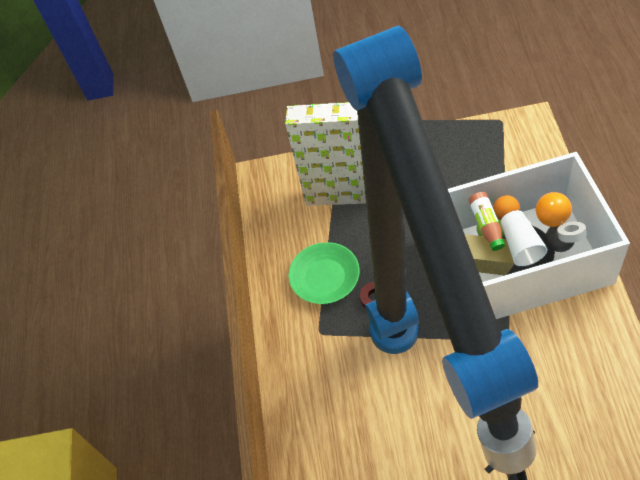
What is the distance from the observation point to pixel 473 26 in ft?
11.68

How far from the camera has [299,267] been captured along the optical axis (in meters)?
1.93

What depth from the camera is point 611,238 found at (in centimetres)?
173.7

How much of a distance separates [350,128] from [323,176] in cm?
18.8

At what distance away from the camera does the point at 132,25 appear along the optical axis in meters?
3.87

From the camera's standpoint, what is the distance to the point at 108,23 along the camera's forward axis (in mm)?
3899

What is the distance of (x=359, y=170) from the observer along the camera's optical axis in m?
1.91

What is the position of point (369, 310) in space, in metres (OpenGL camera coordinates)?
(0.106, -0.151, -1.723)

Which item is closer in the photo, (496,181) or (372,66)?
(372,66)

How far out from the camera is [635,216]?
9.590 feet

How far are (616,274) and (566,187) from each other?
0.25 meters

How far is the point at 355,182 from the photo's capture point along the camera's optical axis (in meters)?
1.95

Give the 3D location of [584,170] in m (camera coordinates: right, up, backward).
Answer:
(0.588, 0.154, -1.787)

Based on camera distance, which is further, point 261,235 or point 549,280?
point 261,235

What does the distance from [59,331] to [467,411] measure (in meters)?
2.29

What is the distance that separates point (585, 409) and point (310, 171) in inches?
32.00

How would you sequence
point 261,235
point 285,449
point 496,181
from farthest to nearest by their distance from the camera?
point 261,235 → point 496,181 → point 285,449
